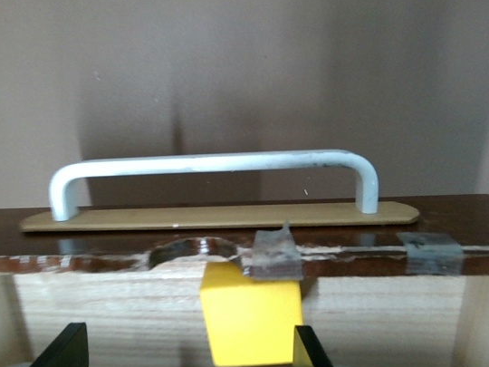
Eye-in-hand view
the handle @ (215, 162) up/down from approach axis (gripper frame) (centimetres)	up: 8.0
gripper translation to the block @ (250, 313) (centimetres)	right: 2.9, up: 0.0 and forward: 2.1
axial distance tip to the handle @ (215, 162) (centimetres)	1.6
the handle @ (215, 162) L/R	right
